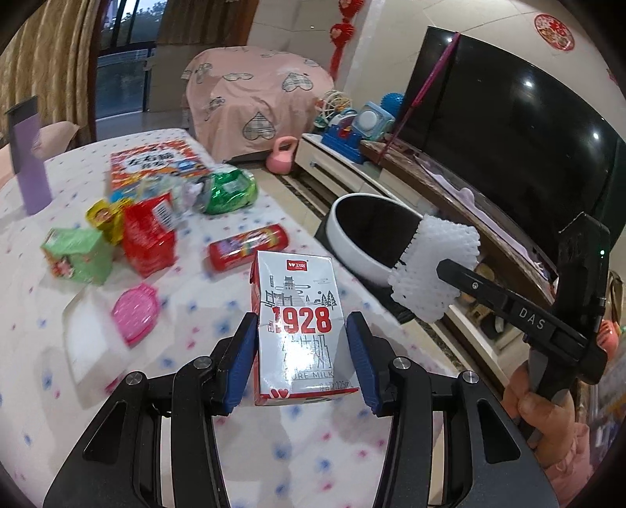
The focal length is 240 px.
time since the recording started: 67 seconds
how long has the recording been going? 67 seconds
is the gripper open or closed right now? partly open, around a box
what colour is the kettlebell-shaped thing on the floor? it's pink.
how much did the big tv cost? can't tell from the photo
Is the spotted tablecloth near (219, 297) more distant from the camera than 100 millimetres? Yes
